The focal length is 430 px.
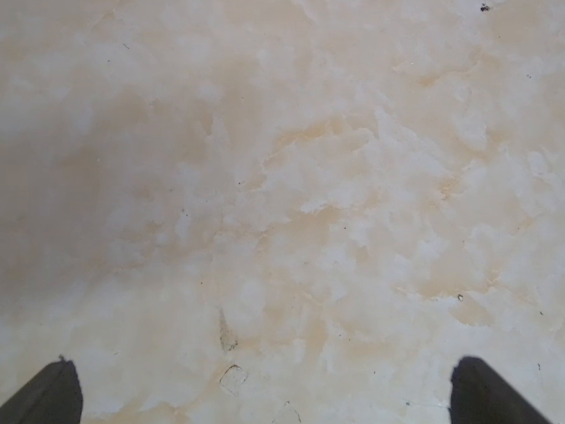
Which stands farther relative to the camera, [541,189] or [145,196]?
[541,189]

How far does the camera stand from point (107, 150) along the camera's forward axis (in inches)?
9.83

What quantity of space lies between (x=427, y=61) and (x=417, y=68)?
0.010 meters

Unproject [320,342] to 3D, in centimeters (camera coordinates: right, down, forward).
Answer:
(2.1, 6.6, 25.8)

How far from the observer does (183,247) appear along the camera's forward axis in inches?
9.85

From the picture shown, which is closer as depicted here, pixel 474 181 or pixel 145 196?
pixel 145 196

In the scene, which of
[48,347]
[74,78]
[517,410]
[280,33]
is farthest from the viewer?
[280,33]

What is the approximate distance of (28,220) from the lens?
0.235 m

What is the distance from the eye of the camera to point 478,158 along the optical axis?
301 millimetres

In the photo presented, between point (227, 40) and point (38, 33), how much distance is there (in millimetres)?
120

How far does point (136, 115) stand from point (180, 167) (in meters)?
0.042

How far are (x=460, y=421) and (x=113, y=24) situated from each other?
270 millimetres

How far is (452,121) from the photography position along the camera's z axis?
303 mm

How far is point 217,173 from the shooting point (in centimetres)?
26.2

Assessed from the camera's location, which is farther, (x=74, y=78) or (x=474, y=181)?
(x=474, y=181)

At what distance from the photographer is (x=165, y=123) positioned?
0.853ft

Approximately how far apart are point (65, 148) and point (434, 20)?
27.2cm

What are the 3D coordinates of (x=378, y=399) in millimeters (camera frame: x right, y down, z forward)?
(52, 94, 259)

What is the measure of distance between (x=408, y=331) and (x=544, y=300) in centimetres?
9.5

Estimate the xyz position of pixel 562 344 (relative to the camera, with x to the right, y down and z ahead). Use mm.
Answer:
(171, 73, 288)

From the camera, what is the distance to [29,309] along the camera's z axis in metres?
0.228

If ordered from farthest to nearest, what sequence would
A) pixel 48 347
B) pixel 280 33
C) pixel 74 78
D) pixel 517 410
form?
pixel 280 33
pixel 74 78
pixel 48 347
pixel 517 410

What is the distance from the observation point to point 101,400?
0.229m
